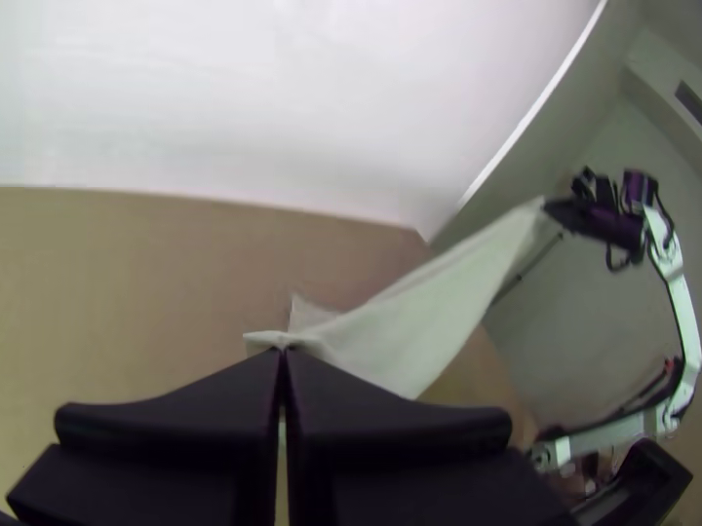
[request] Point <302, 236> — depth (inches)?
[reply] 25.8 inches
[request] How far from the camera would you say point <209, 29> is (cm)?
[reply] 36.0 centimeters
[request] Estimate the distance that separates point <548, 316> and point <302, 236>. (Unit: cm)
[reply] 175.6 centimeters
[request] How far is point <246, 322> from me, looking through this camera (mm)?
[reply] 432 millimeters
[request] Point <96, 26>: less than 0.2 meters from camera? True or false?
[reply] false
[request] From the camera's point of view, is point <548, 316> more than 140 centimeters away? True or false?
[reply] true
